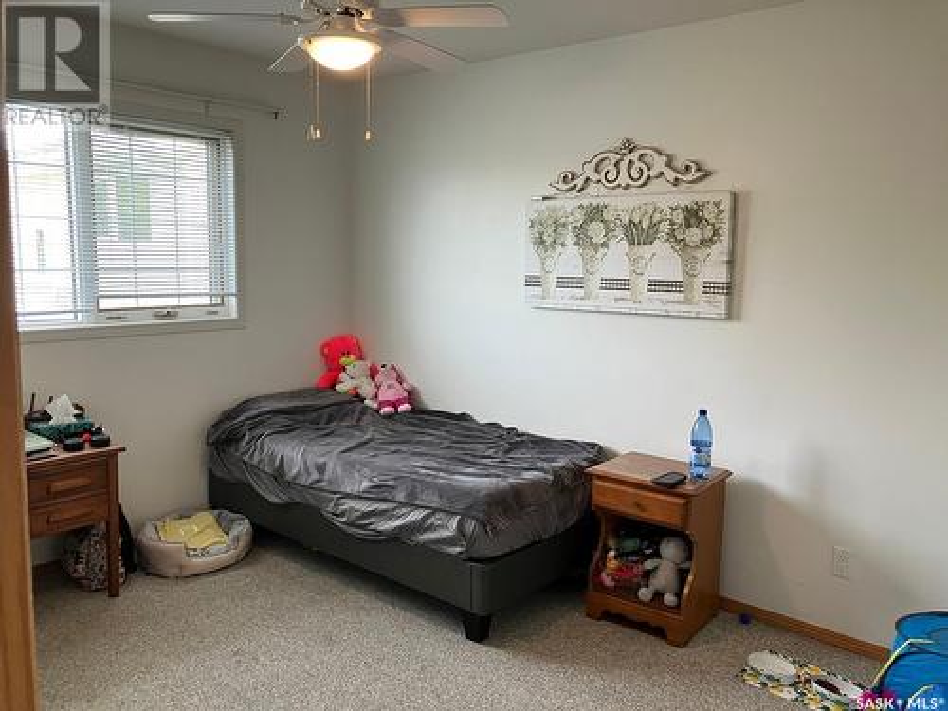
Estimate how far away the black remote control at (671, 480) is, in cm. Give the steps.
Opposite edges: (651, 480), (687, 480)
Real size across the line of sight ≈ 14.0 cm
Size in pixels = 687 − 651 = 36 px
Focal length ≈ 740 px
Distance = focal length × real size / size in pixels = 740 × 14.0 / 36 = 287.8 cm
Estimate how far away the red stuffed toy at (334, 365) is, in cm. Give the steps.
Opposite edges: (358, 338), (315, 384)
Real size across the line of sight ≈ 38.2 cm
Size in pixels = √((358 − 315)² + (384 − 338)²) = 63 px
Distance = focal length × real size / size in pixels = 740 × 38.2 / 63 = 448.7 cm
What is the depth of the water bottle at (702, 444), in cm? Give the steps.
Opposite edges: (702, 408), (700, 480)
Real size across the line of sight ≈ 29.6 cm
Size in pixels = √((702 − 700)² + (480 − 408)²) = 72 px
Distance = focal length × real size / size in pixels = 740 × 29.6 / 72 = 304.2 cm
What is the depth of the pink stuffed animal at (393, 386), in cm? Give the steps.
Opposite edges: (390, 363), (390, 414)
Real size across the line of sight ≈ 29.6 cm
Size in pixels = 414 − 363 = 51 px
Distance = focal length × real size / size in pixels = 740 × 29.6 / 51 = 429.5 cm
